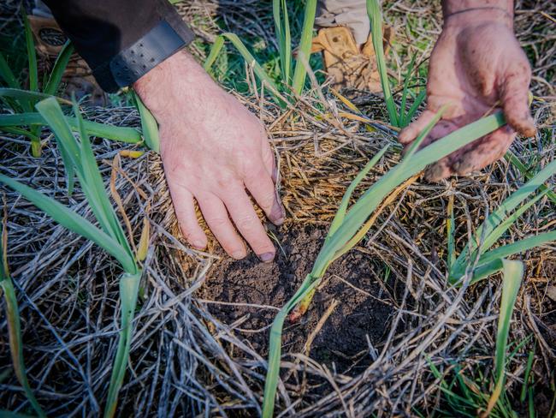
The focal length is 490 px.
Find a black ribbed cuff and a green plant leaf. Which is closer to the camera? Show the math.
Black ribbed cuff: pixel (144, 55), depth ≈ 47.8 cm
Green plant leaf: pixel (505, 323), depth ≈ 36.1 cm
Comparison: 36.1 < 47.8
Closer: green plant leaf
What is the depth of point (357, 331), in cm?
46.0
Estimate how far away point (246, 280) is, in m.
0.498
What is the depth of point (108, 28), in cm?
46.6
